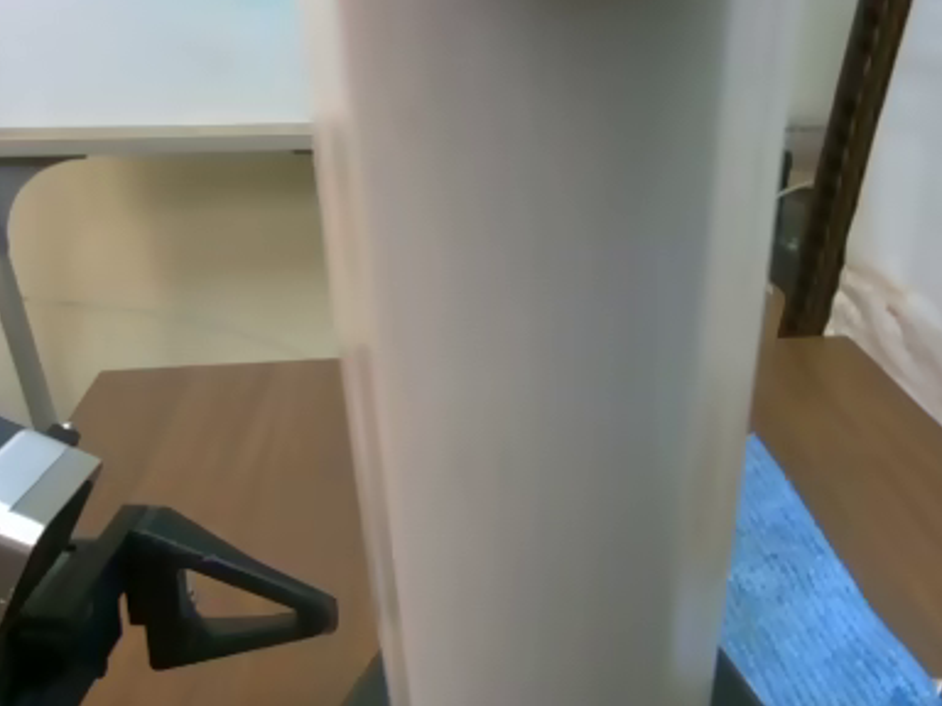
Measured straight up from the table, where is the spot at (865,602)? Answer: Approximately 0 millimetres.
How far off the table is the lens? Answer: Approximately 403 millimetres.
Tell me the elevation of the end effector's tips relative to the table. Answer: Approximately 328 millimetres.
